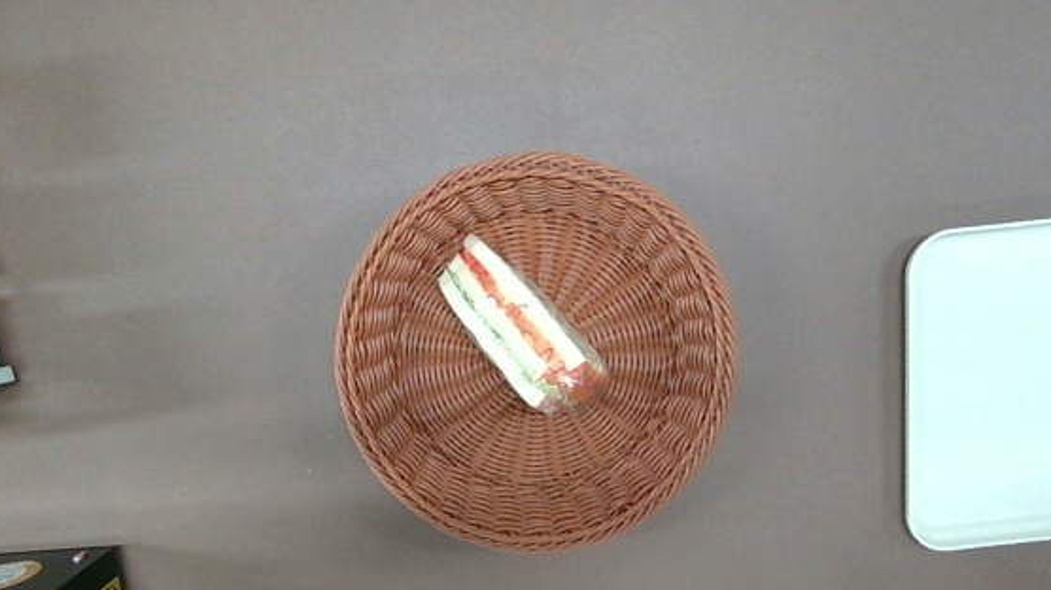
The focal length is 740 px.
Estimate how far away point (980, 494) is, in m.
0.61
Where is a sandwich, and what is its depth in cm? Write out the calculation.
Position in the image: (520, 326)
Edges: (488, 358), (548, 301)
Apparent span = sqrt((548 - 488)^2 + (358 - 301)^2) = 83 px
Actual span: about 5.5 cm
Distance from the camera = focal length * actual span / apparent span = 740 * 5.5 / 83 = 49.0 cm
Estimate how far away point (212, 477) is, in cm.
60.9
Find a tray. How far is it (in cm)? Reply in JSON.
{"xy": [1016, 384], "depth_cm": 59.4}
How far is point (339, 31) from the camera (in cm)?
54.5
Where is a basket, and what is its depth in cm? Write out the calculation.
Position in the image: (409, 432)
Edges: (335, 352), (736, 352)
Apparent span = 736 - 335 = 401 px
Actual span: about 29.1 cm
Distance from the camera = focal length * actual span / apparent span = 740 * 29.1 / 401 = 53.7 cm
